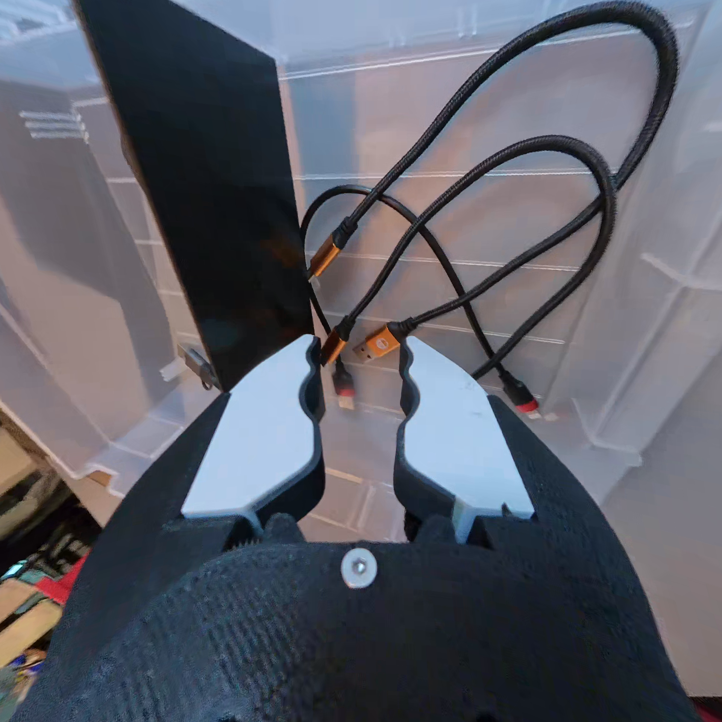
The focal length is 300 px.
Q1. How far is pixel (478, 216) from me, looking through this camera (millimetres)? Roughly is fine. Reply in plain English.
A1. I'd estimate 126 mm.

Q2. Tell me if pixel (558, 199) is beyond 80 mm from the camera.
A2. Yes.

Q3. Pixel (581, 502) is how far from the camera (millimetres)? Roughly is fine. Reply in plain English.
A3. Maybe 64 mm.

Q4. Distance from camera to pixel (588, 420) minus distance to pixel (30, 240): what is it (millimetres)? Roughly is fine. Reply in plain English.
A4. That's about -40 mm.

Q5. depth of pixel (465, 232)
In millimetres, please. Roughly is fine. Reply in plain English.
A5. It's 132 mm away.

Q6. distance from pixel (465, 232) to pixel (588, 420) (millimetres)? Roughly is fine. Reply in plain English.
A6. Just about 91 mm.

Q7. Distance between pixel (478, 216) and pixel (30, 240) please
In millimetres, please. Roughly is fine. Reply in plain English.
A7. They're about 224 mm apart.

